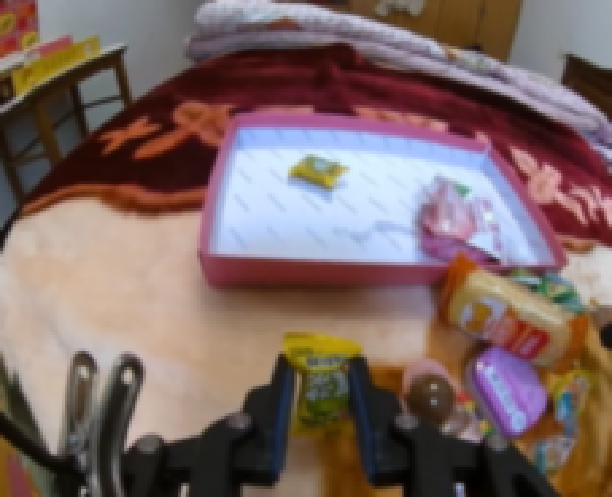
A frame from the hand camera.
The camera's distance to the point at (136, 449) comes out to 5.6 centimeters.
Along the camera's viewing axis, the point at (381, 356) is 15.6 centimeters out.
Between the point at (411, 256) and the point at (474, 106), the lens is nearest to the point at (411, 256).
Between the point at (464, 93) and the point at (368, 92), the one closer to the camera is the point at (368, 92).
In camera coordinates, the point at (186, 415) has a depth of 12.7 centimeters.
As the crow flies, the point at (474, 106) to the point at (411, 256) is 60.6 centimeters.
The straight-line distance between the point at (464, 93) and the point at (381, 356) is 75.4 centimeters.
